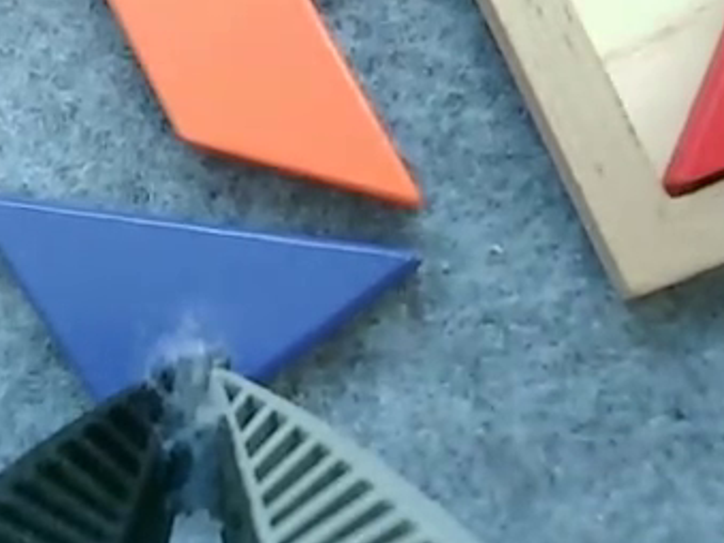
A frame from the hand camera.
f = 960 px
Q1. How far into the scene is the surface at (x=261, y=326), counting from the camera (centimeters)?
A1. 13.0 cm, roughly.

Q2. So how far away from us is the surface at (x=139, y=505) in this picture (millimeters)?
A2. Close to 100 mm.

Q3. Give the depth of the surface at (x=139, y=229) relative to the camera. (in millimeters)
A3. The camera is 132 mm from the surface at (x=139, y=229).

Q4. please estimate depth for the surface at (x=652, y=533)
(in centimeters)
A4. Its depth is about 13.4 cm.

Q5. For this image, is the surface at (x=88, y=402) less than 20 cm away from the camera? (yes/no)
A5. Yes.

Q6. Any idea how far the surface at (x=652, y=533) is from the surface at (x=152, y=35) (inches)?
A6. I get 3.8 in.

